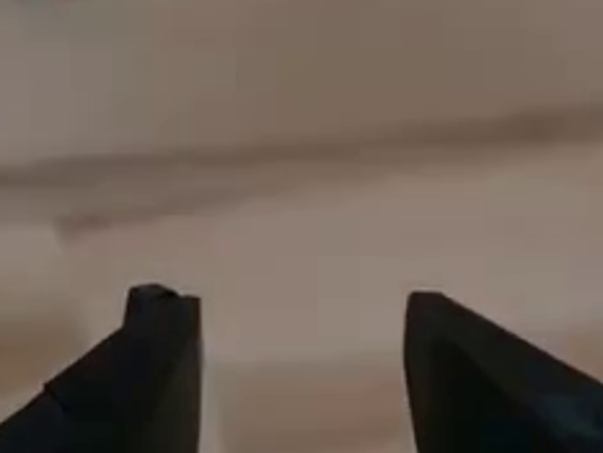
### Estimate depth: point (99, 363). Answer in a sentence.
In camera coordinates, point (99, 363) has a depth of 0.081m.

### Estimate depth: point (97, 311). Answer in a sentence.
In camera coordinates, point (97, 311) has a depth of 0.213m.

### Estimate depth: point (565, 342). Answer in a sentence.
In camera coordinates, point (565, 342) has a depth of 0.213m.

